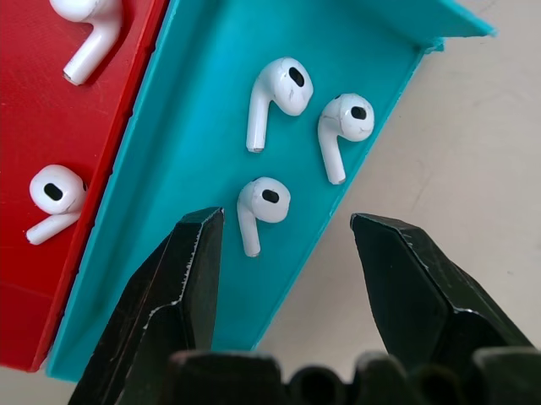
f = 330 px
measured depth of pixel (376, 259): 8.9cm
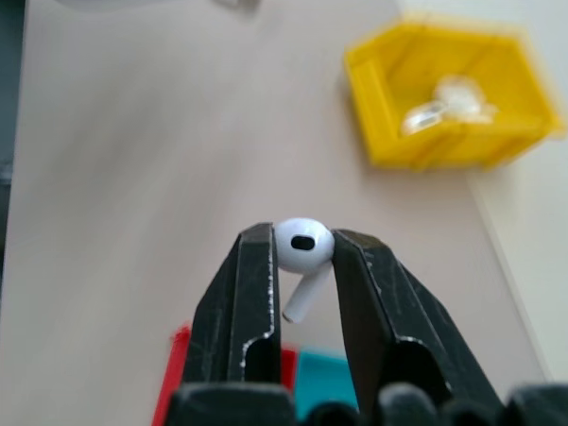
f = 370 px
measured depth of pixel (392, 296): 6.6cm
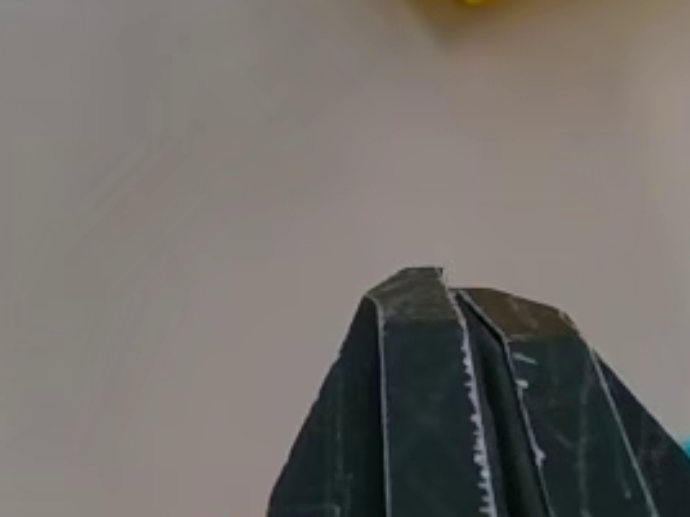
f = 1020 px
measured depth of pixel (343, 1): 35.2cm
